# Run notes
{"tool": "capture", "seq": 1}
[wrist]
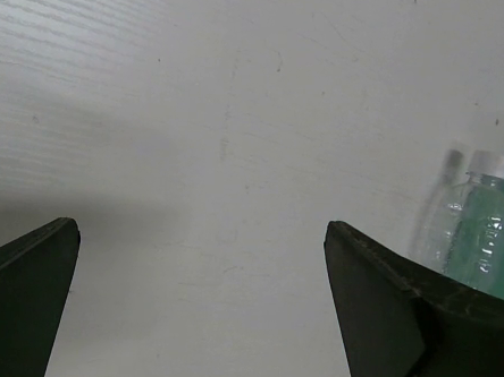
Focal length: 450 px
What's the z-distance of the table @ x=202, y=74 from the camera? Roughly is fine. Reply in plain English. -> 0.23m or so.
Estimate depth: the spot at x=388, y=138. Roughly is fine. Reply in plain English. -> I'd say 0.35m.
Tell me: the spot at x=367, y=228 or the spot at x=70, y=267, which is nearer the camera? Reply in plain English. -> I'd say the spot at x=70, y=267.
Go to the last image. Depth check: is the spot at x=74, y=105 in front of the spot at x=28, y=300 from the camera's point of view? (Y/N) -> N
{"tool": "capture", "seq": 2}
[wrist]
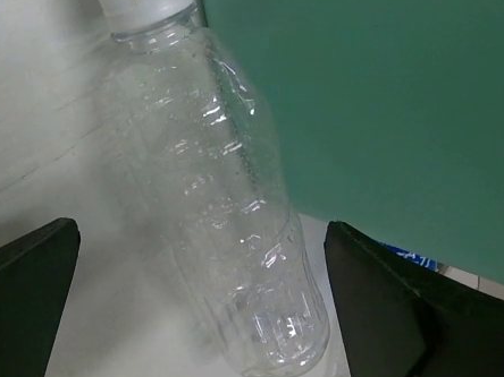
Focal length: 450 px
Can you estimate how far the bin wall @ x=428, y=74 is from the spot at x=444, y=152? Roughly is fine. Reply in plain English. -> About 0.03m.
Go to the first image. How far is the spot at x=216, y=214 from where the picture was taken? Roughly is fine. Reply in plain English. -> The spot at x=216, y=214 sits about 0.26m away.
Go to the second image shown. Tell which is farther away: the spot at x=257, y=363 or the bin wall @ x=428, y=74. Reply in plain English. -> The spot at x=257, y=363 lies farther out.
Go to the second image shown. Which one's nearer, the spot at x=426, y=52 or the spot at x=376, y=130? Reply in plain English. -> Pretty sure it's the spot at x=426, y=52.
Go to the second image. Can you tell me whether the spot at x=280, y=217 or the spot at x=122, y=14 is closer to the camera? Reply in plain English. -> The spot at x=122, y=14 sits closer.
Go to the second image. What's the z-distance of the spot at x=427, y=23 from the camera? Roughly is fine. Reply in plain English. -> Close to 0.14m.
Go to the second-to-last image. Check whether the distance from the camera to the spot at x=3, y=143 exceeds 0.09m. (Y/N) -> Y
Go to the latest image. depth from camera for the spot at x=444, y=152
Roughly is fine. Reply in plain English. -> 0.16m.
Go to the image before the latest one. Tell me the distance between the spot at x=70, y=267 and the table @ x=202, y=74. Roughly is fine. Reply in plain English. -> Around 0.13m, point to point.
